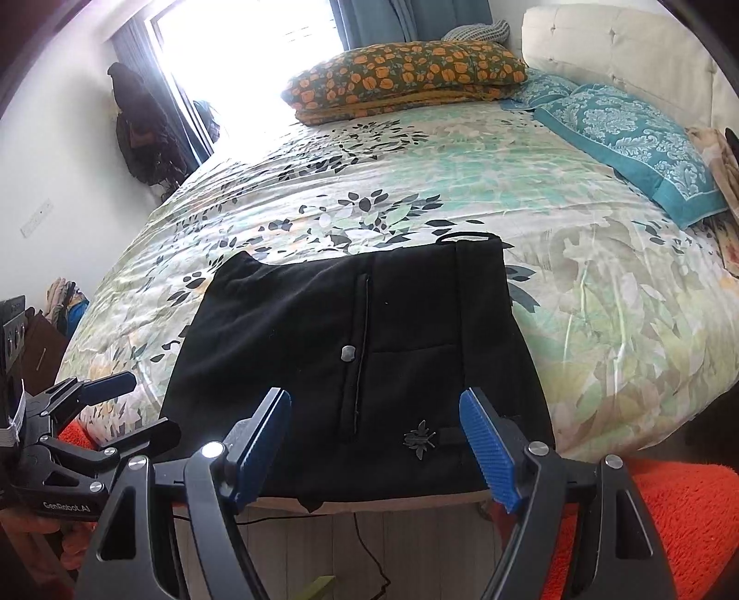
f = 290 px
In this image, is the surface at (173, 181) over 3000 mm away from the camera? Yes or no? no
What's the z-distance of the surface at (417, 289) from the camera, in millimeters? Looks like 201 mm.
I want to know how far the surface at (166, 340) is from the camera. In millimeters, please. It's about 320 mm away.
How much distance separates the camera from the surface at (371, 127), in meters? 0.793 m.
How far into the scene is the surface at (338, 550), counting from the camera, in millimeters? Around 474 mm.
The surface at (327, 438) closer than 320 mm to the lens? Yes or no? yes
